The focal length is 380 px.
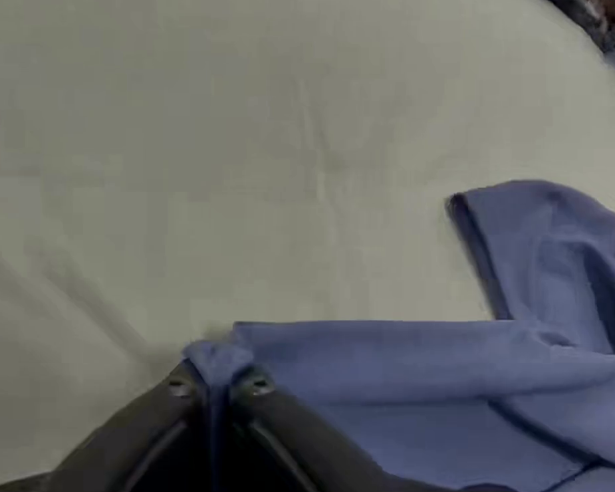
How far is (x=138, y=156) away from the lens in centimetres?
15.3

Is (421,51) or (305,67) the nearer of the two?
(305,67)

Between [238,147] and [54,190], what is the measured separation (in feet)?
0.289

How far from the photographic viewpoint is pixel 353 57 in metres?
0.250

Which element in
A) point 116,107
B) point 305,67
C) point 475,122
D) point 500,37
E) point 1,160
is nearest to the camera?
point 1,160

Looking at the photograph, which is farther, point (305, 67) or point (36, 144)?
point (305, 67)

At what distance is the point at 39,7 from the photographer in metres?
0.174

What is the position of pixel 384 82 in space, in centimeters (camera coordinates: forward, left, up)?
(24.7, -5.7, 11.0)

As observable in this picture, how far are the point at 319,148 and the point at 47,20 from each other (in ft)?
0.628

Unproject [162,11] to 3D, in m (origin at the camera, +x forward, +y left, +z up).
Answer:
(0.209, 0.092, 0.158)

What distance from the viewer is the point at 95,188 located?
140 millimetres

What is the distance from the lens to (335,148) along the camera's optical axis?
0.200 metres

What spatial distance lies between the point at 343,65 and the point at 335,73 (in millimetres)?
16

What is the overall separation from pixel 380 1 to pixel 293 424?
1.248 ft

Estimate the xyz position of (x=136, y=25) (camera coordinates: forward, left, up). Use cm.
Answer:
(19.3, 10.3, 13.9)

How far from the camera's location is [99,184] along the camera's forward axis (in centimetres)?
14.1

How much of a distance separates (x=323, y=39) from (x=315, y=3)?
2.47 inches

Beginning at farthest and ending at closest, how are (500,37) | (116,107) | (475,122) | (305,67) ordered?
(500,37)
(475,122)
(305,67)
(116,107)

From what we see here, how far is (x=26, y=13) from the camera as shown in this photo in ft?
0.549

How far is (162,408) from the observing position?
8.3 cm

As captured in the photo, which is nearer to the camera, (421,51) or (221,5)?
(221,5)

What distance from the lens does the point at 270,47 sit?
0.223 m

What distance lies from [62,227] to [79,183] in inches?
0.84
